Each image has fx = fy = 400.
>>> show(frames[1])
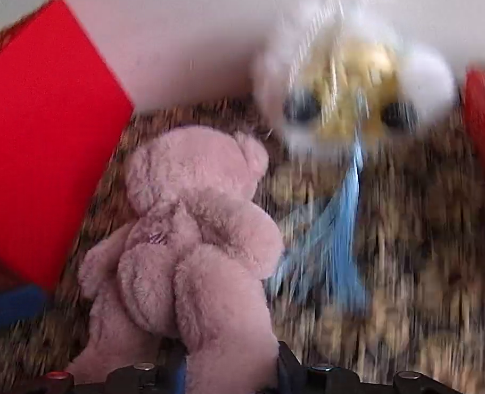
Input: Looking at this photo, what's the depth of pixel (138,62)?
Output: 11 inches
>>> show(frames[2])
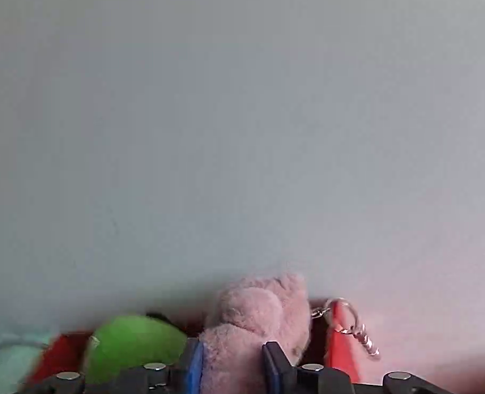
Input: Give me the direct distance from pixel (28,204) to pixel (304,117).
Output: 9 inches
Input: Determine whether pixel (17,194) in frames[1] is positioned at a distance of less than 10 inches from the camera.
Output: yes
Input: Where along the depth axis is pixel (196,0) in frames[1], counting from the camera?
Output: 9 inches
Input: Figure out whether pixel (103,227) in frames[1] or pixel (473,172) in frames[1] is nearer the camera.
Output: pixel (473,172) in frames[1]
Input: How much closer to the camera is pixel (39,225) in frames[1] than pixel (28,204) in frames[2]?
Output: 3 inches
